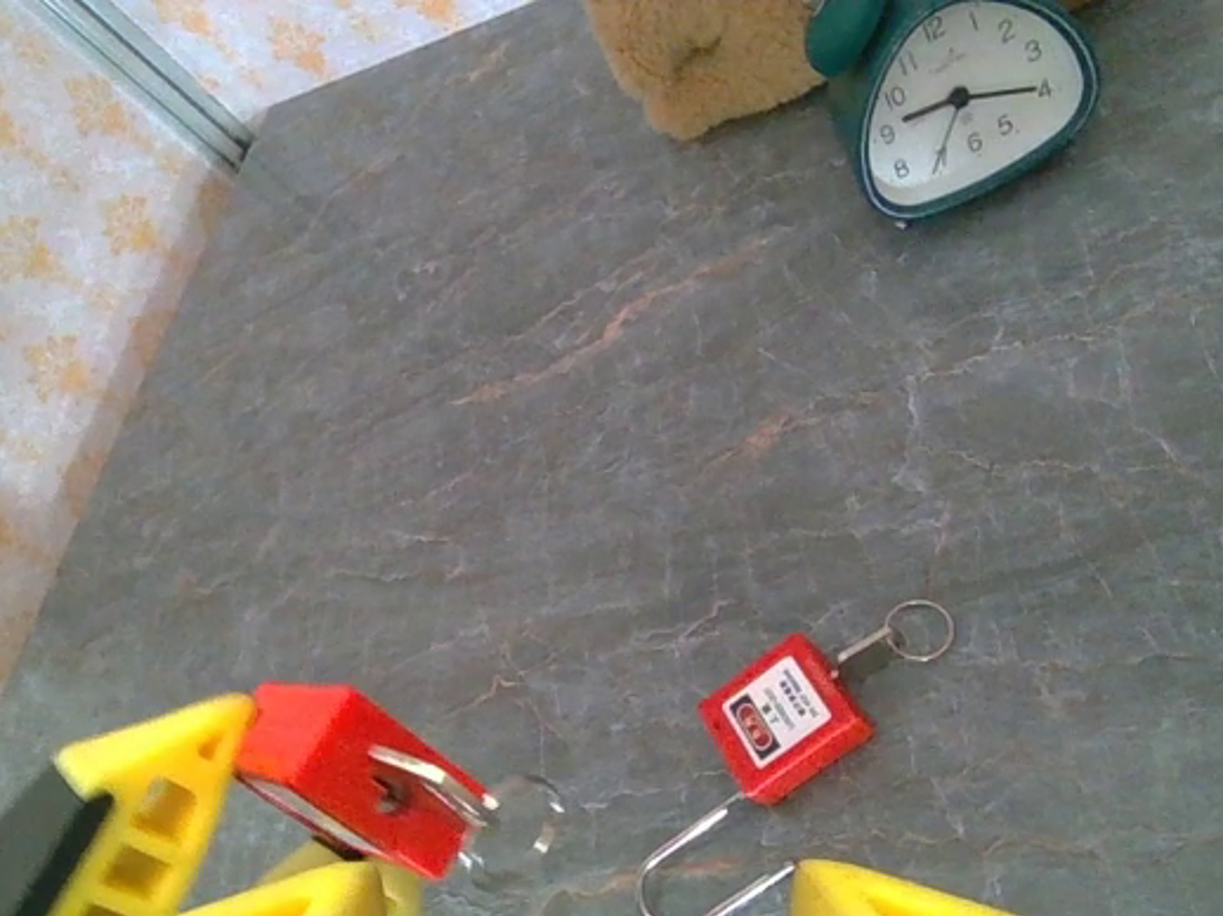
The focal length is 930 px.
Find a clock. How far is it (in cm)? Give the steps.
Location: (950, 93)
Edge pixels: (829, 110), (1091, 110)
Span in pixels = 1091 - 829 = 262 px
Actual span ≈ 9.2 cm
Distance from the camera = focal length * actual span / span in pixels = 930 * 9.2 / 262 = 32.7 cm
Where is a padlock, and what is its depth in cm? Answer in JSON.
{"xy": [782, 721], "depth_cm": 30.3}
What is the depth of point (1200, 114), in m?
0.329
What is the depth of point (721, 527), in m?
0.371
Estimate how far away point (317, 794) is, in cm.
16.4
